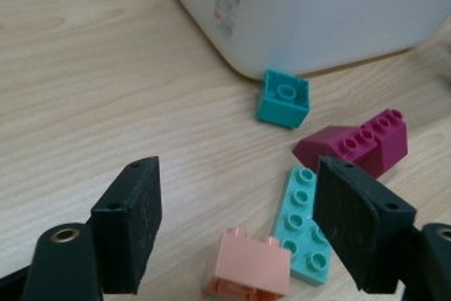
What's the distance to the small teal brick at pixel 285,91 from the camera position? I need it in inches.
8.1 in

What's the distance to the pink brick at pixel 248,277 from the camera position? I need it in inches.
4.6 in

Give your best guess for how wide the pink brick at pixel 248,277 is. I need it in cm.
3.1 cm

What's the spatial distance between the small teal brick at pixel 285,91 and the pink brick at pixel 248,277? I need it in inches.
5.4 in

